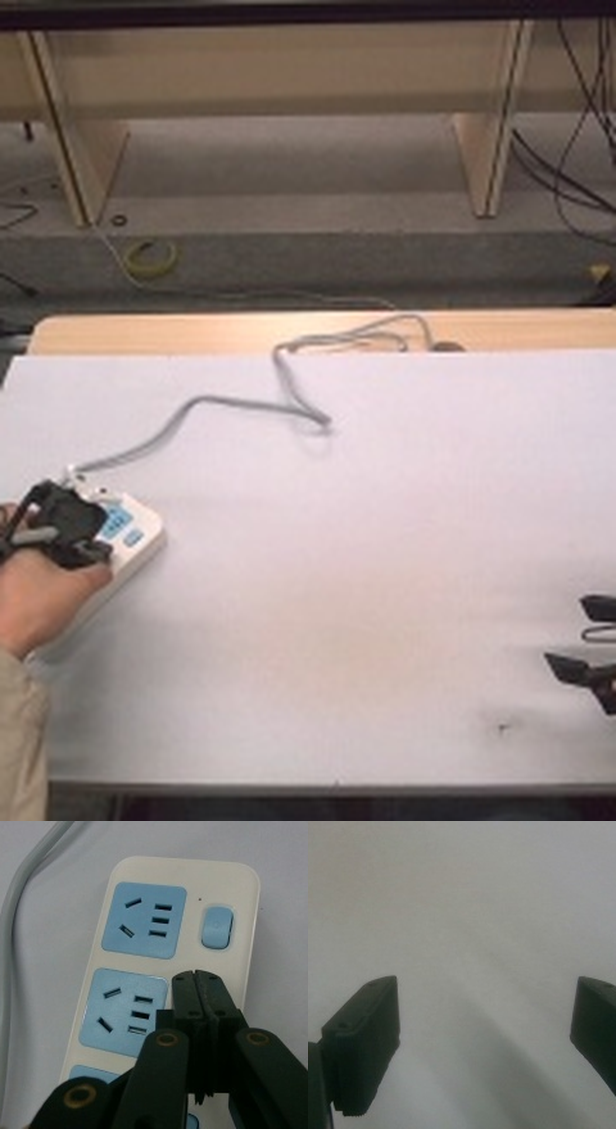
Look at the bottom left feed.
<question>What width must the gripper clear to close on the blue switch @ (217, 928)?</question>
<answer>12 millimeters wide.</answer>
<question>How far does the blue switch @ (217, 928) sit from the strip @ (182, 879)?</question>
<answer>Somewhere around 29 millimeters.</answer>
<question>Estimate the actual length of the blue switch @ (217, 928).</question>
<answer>It's about 19 millimeters long.</answer>
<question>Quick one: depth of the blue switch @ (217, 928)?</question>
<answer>116 millimeters from the camera.</answer>
